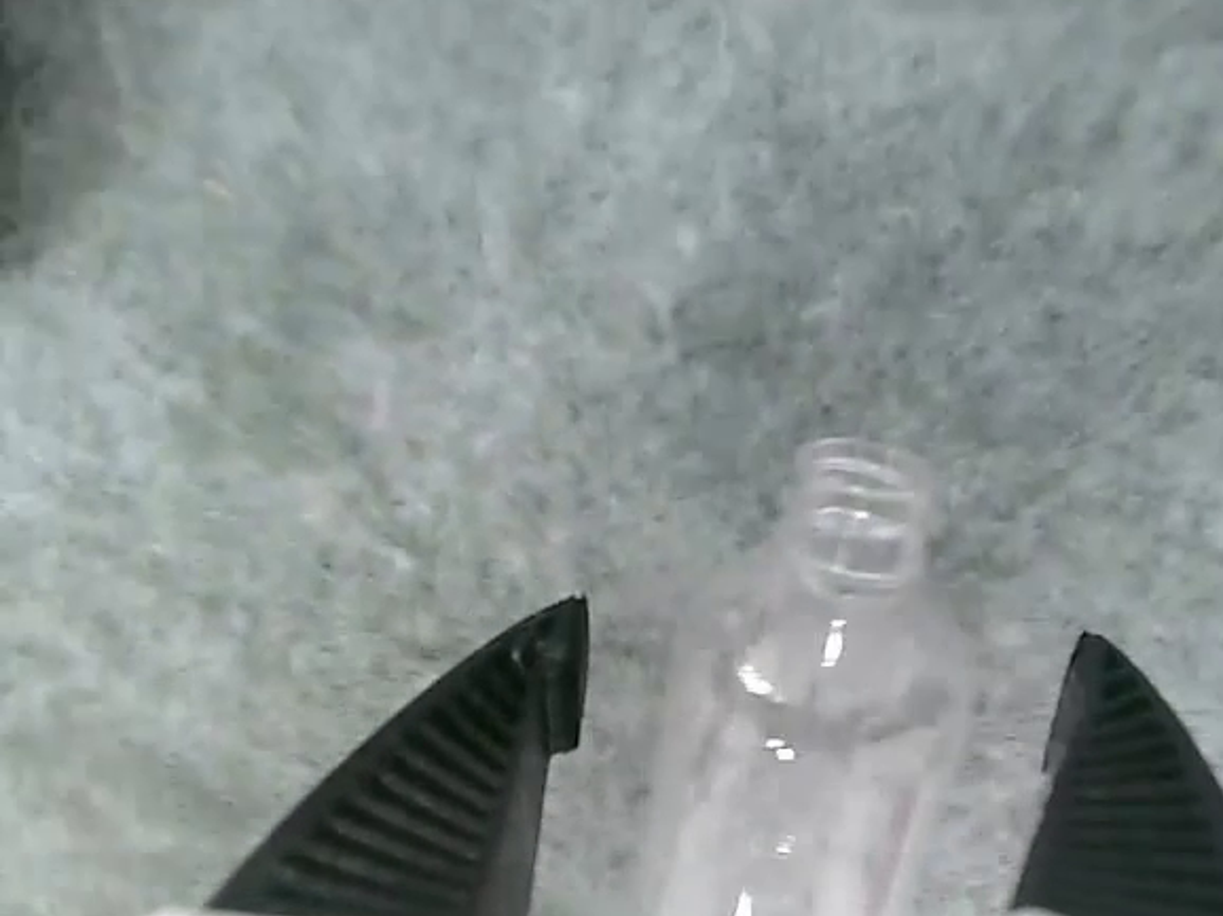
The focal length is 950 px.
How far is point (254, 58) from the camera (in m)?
0.120
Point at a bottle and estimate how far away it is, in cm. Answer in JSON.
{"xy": [819, 682], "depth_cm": 15.8}
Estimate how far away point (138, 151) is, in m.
0.125
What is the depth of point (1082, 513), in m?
0.144
